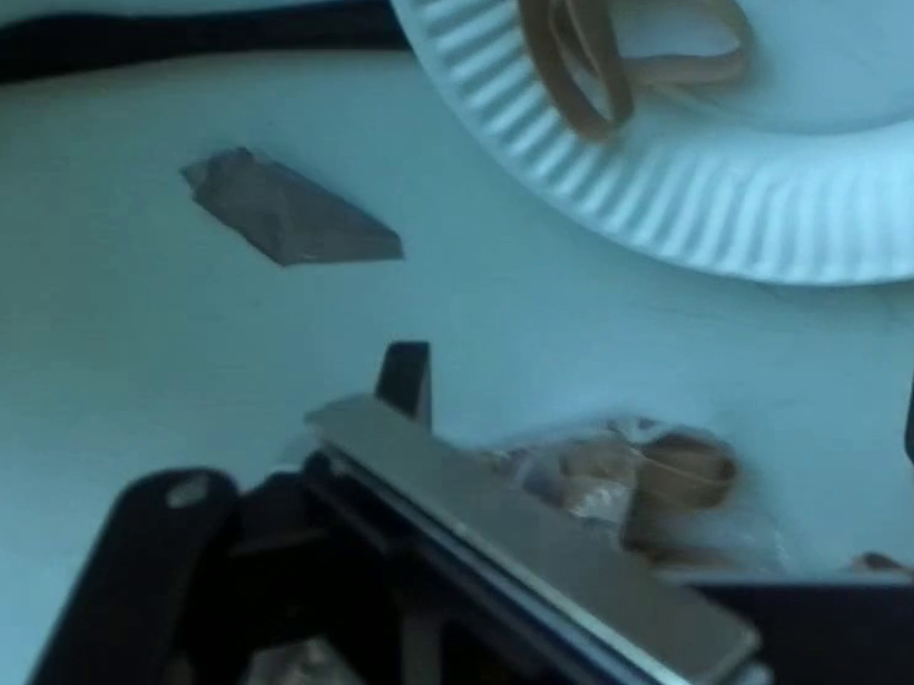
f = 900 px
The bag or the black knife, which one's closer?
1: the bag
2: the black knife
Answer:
2
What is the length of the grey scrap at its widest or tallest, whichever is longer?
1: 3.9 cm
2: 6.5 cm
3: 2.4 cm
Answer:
2
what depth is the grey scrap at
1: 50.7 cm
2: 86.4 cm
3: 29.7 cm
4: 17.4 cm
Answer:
3
